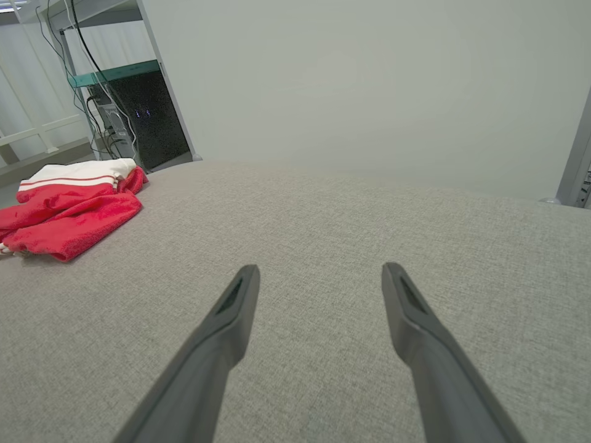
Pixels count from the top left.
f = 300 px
(1) Please determine whether the point at (2, 156) is closer to the camera than the point at (307, 371).
Solution: No
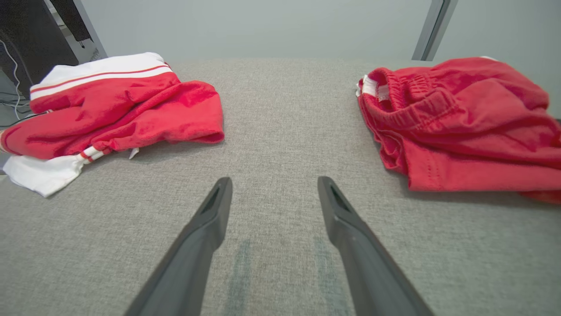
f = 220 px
(2) Please determine whether the point at (424, 32) is closer to the camera than the point at (46, 283).
Solution: No
